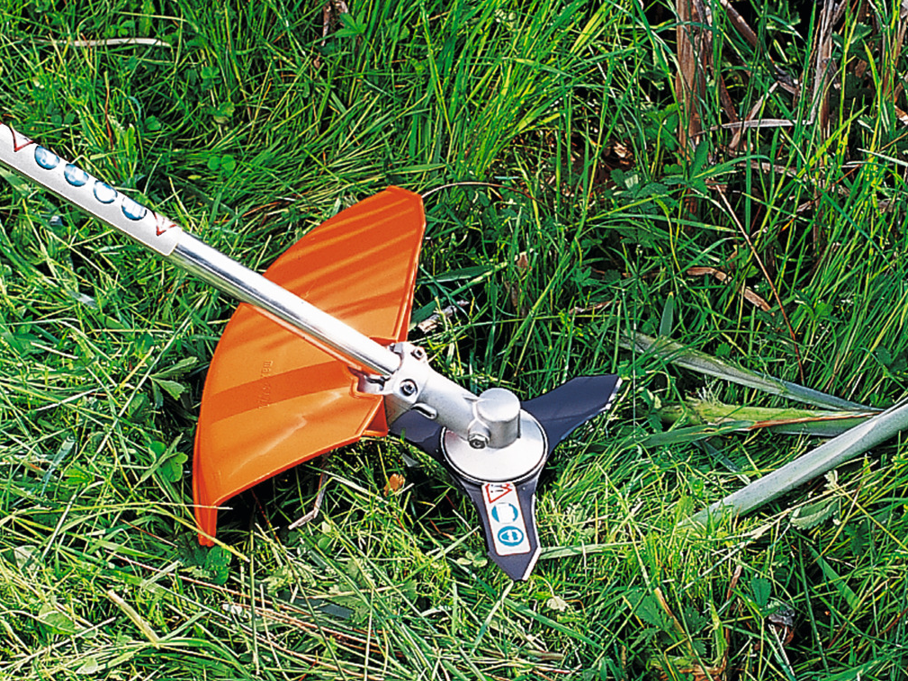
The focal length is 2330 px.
At its longest, the orange plastic shield measures roughly 0.37m.
Looking through the camera, the three-tooth cutting blade is about 2.15m away.
